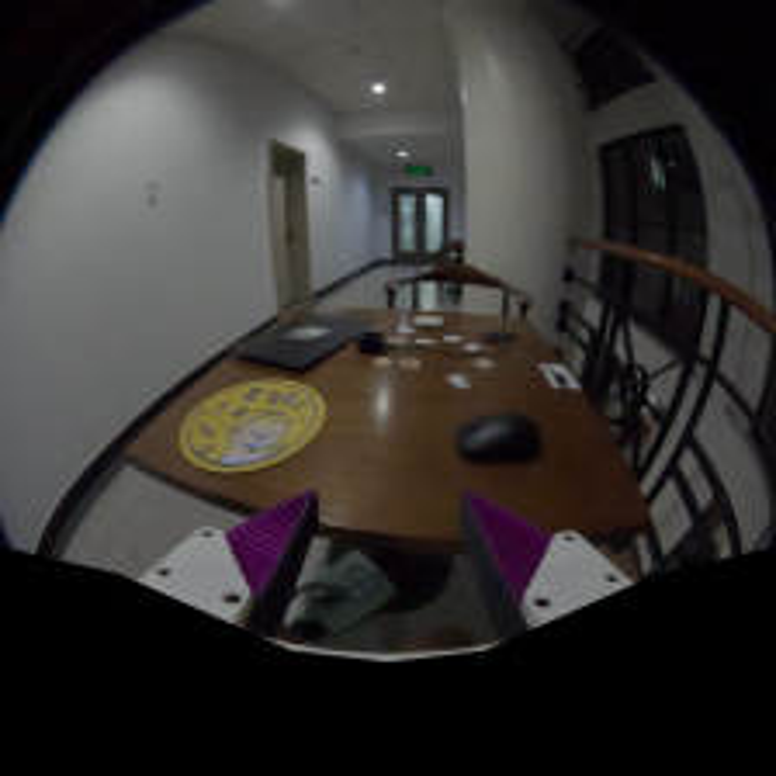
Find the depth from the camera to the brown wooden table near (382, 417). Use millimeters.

410 millimeters

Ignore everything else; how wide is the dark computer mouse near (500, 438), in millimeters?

57 millimeters

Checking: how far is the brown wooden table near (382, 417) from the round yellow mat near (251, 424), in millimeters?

184 millimeters

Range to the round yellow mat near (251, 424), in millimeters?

388 millimeters

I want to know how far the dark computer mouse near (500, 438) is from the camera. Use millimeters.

323 millimeters

